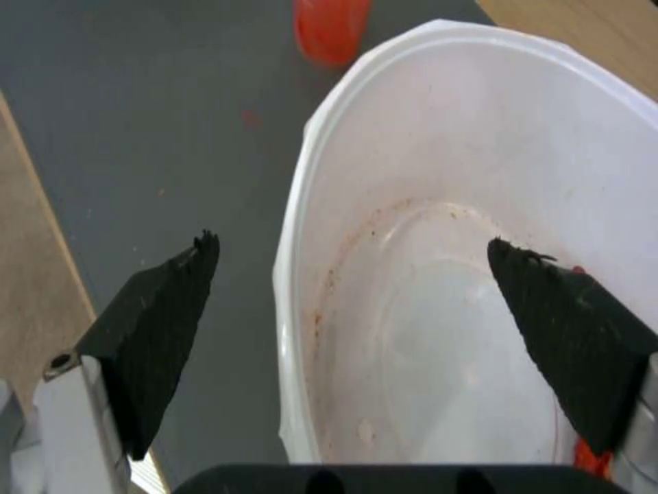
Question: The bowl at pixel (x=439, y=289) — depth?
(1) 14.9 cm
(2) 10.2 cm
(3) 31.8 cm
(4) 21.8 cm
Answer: 4

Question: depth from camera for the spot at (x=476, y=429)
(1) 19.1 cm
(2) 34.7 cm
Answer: 1

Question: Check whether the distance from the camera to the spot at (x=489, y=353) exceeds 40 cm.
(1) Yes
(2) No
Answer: 2

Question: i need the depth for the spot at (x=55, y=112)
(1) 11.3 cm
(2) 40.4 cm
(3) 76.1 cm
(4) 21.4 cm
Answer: 4

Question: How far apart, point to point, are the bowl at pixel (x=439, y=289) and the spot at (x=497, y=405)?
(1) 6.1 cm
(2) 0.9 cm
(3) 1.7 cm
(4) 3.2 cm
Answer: 1

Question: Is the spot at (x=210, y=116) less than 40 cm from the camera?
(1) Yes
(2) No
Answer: 1

